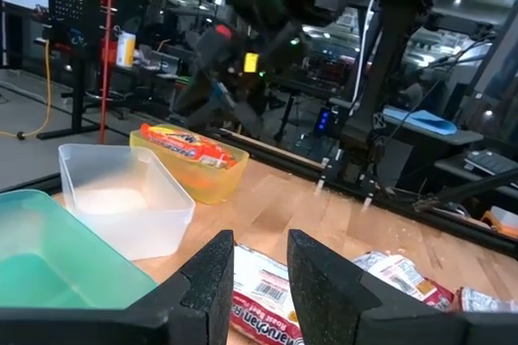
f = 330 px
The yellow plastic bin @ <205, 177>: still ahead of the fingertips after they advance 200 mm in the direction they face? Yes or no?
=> Yes.
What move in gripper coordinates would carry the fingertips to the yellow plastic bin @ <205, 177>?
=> 49 mm left, 107 mm down, 387 mm forward.
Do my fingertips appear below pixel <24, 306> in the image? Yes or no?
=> No.
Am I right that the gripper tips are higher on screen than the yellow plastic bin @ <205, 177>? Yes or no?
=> No.
